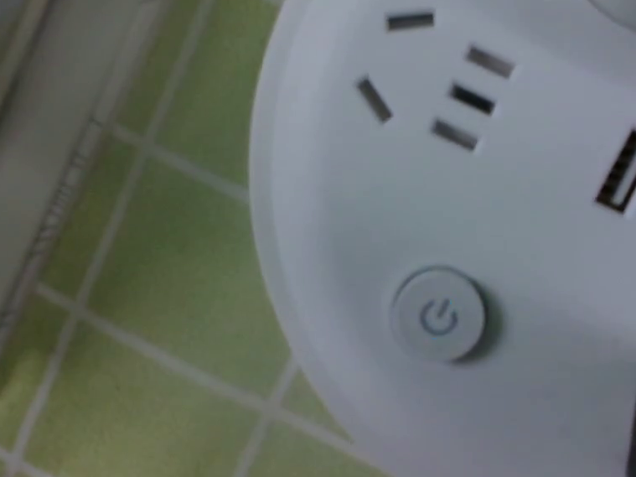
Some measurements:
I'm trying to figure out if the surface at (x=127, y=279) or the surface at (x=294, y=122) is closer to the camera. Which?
The surface at (x=294, y=122)
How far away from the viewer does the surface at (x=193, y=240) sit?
16.9 cm
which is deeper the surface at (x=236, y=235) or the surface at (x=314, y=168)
The surface at (x=236, y=235)
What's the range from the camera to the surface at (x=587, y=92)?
12.3 cm
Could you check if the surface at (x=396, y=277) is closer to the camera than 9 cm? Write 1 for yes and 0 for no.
0
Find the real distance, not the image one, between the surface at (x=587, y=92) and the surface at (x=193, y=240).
8.9 cm
